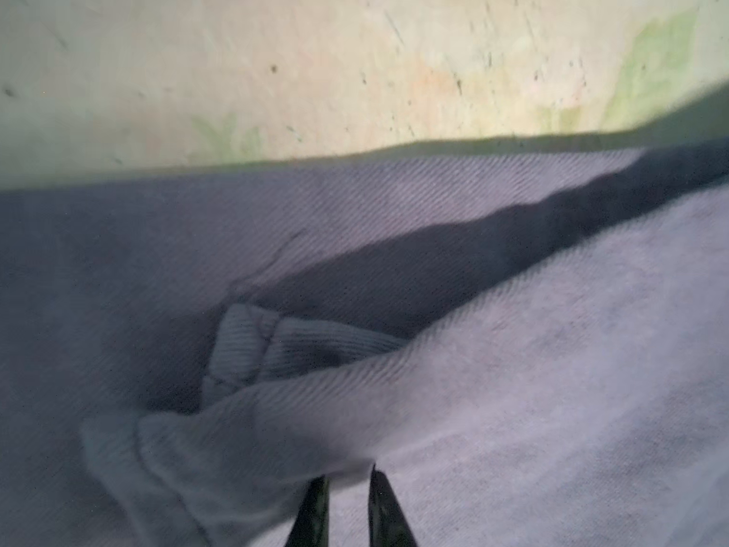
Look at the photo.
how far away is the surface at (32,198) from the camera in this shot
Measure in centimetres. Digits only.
6.5
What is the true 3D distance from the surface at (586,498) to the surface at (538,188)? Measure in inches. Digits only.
4.9
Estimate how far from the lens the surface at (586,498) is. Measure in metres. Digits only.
0.136
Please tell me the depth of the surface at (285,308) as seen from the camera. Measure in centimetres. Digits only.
9.2
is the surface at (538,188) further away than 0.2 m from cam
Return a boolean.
false
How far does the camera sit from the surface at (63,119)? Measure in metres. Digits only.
0.065
